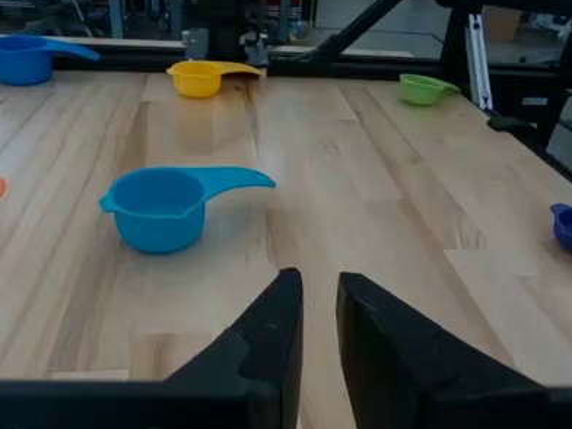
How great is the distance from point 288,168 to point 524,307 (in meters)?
0.25

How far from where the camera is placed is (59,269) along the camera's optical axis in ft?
1.09

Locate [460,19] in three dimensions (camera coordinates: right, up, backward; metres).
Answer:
(0.270, 0.302, -0.729)

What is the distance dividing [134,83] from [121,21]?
9.400ft

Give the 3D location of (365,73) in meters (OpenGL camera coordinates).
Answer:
(0.127, 0.226, -0.757)

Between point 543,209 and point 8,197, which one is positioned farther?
point 543,209

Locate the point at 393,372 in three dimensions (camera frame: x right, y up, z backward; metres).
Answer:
(0.016, -0.023, -0.070)

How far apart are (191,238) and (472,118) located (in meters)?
0.46

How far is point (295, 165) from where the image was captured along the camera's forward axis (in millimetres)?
489

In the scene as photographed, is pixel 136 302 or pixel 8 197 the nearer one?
pixel 136 302

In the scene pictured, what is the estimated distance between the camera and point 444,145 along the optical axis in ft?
1.86

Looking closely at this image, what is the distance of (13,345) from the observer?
0.898 feet

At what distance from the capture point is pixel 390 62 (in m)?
0.80

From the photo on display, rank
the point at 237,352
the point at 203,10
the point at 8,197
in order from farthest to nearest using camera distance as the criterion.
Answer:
the point at 203,10
the point at 8,197
the point at 237,352

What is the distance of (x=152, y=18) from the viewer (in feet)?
11.61

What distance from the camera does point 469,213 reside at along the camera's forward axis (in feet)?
1.44

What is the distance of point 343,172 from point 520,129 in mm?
289

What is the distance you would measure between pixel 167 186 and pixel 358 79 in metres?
0.47

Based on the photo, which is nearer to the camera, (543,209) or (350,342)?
(350,342)

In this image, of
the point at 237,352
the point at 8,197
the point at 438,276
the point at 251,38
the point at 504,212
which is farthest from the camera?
the point at 251,38

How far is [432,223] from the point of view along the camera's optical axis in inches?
16.50

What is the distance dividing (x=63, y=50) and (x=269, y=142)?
326 millimetres

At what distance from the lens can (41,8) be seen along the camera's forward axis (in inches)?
141.24
